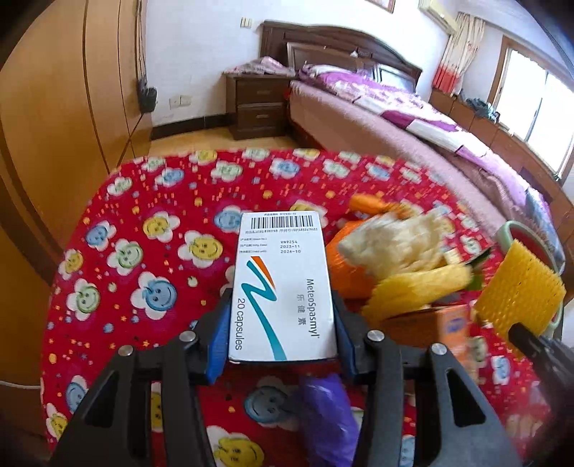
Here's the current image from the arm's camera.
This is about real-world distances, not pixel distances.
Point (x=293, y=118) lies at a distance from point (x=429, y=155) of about 100.7 centimeters.
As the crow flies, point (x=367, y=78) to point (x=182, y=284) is 210.1 centimeters.
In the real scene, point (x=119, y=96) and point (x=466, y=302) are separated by 117.3 centimeters, point to point.
